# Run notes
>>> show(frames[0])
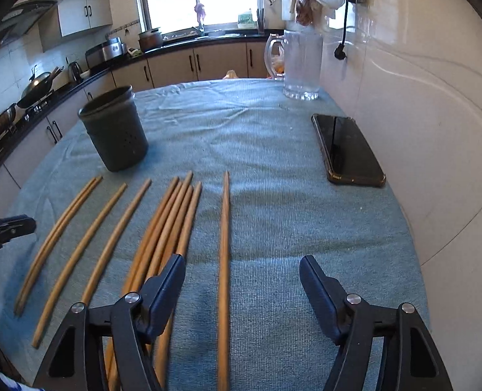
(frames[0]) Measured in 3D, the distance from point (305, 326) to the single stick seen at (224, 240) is 9.3 cm.
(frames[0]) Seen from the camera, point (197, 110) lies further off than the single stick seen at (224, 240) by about 18.8 cm.
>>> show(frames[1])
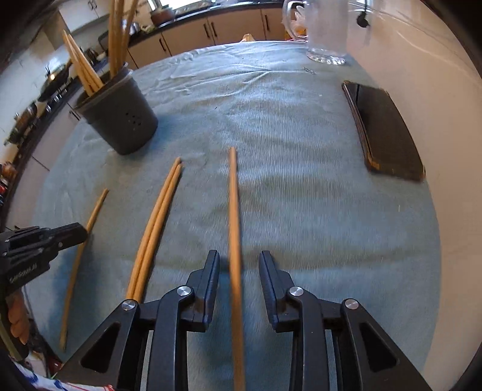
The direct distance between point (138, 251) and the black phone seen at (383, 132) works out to 27.0 cm.
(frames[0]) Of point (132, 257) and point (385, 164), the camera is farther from point (385, 164).
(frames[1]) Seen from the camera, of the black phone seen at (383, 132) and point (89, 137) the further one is point (89, 137).
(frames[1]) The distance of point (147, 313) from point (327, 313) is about 7.8 cm.
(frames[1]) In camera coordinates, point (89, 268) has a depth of 14.8 cm.
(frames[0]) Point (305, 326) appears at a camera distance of 11.6 cm.
